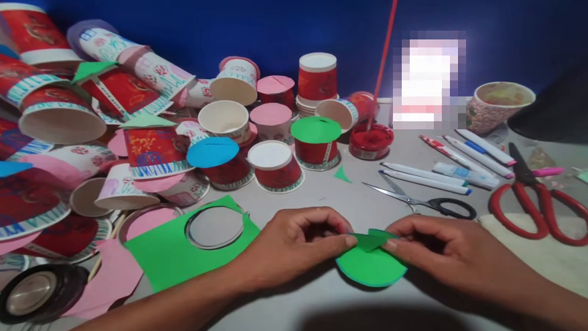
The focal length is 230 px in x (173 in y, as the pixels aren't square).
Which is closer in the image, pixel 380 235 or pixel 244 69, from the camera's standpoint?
pixel 380 235

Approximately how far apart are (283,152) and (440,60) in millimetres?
324

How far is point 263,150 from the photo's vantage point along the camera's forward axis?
290 mm

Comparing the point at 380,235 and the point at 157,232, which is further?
the point at 157,232

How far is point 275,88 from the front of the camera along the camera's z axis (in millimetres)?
365

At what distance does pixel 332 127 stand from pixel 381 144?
0.088 meters

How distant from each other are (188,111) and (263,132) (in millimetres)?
132

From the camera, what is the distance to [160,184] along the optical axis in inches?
11.15

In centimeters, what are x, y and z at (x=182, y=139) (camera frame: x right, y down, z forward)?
(-15.9, -5.0, 34.0)

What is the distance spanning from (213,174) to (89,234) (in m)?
0.184

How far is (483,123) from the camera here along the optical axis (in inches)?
13.30

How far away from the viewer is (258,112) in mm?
350

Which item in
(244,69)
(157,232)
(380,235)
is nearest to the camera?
(380,235)

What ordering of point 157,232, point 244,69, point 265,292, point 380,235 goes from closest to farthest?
point 380,235
point 265,292
point 157,232
point 244,69

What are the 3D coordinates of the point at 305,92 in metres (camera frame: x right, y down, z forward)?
(0.019, -0.153, 0.366)

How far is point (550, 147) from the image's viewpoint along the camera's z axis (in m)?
0.336

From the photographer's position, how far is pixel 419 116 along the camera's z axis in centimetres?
36.7

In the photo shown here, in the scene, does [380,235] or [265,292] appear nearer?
[380,235]

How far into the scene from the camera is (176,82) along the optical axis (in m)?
0.331

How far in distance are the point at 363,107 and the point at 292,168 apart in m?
0.171

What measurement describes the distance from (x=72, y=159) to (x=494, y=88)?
579 millimetres

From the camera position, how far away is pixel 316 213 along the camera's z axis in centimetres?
22.7

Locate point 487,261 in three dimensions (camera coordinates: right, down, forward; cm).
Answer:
(14.8, 9.7, 17.2)
